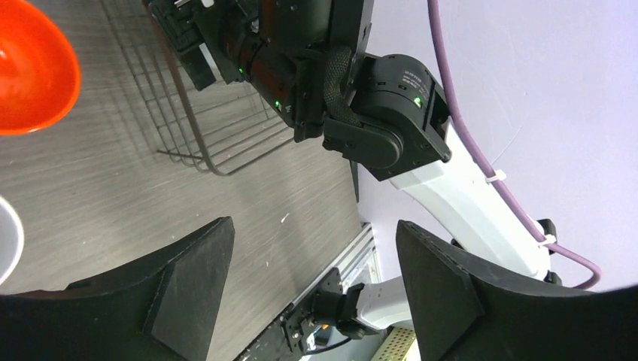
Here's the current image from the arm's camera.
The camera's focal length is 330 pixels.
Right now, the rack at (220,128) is 37.3cm from the gripper tips.
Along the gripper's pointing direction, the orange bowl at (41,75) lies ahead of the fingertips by 16.8cm.
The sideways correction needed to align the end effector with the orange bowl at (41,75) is 23.7cm to the left.
